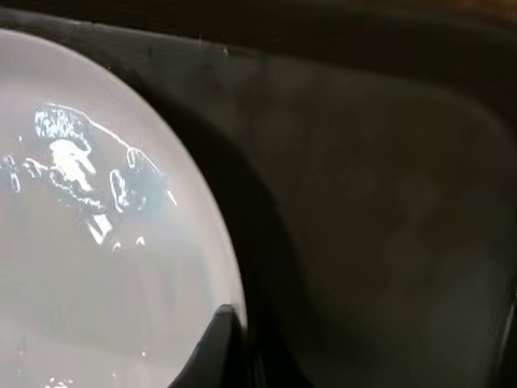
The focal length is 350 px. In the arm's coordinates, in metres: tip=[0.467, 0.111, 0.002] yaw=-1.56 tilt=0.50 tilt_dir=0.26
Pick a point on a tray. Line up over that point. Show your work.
Tray: pixel (387, 194)
Where the gripper would land: (246, 310)
Error right in the image: about 0.040 m
Error up in the image: about 0.036 m
Image right, in the arm's axes = (cos(yaw), sin(yaw)) = (cos(-1.56), sin(-1.56)) = (0.011, -1.000)
Image up, in the arm's axes = (-sin(yaw), cos(yaw)) = (1.000, 0.011)
Move = error right * image right + error up * image up = 0.040 * (0.011, -1.000) + 0.036 * (1.000, 0.011) = (0.036, -0.040) m
New position = tip + move = (0.467, 0.111) + (0.036, -0.040) = (0.503, 0.071) m
Distance to move = sqrt(0.036^2 + (-0.040)^2) = 0.054 m
Lined up to begin with (within 0.02 m)? 0.054 >= 0.02, so no
